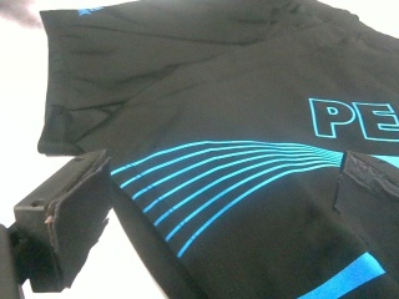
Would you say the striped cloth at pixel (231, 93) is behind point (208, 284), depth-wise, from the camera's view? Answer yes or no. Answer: Yes.
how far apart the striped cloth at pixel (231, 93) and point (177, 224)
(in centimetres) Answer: About 11.4 cm.
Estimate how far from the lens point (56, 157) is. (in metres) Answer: About 0.182 m.
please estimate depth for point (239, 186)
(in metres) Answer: About 0.158 m.
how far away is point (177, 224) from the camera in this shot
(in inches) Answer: About 5.8 in.
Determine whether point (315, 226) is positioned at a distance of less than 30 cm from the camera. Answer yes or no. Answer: Yes.
